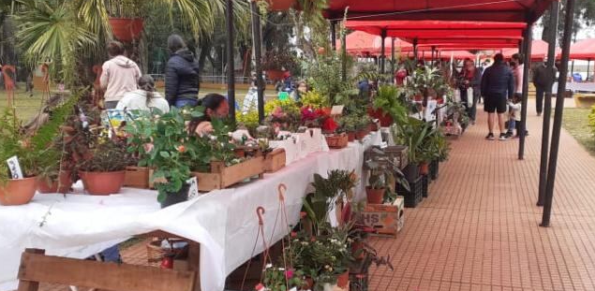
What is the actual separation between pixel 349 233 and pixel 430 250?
148 cm

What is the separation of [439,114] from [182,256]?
9.69m

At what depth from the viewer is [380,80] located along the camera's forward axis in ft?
29.2

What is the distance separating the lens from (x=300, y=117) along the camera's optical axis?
4904mm

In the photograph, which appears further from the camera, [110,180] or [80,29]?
[80,29]

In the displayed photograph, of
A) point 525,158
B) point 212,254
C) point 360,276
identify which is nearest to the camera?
point 212,254

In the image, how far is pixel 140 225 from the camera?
2.52m

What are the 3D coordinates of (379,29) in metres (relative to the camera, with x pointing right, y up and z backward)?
(1.46, 2.08, -11.65)

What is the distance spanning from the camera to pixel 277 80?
6.82 m

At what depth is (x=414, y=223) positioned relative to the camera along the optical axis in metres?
6.27

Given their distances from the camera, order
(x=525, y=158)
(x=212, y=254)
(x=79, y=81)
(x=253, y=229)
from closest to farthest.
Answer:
(x=212, y=254) < (x=253, y=229) < (x=79, y=81) < (x=525, y=158)

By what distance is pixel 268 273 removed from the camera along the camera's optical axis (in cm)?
323

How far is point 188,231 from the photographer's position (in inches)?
97.8

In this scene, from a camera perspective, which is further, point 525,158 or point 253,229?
point 525,158

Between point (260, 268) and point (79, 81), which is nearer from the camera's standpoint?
point (260, 268)

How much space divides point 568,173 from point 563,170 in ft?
0.89

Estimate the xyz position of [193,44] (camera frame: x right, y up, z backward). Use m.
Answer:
(-6.58, 6.42, -42.12)

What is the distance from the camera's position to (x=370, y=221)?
5.77 m

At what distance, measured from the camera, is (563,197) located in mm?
7530

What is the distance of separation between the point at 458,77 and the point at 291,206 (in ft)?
54.8

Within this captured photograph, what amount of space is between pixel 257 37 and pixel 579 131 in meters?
11.3

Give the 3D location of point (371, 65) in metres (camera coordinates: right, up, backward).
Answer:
(1.12, 1.21, -9.76)

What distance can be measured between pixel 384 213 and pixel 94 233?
141 inches
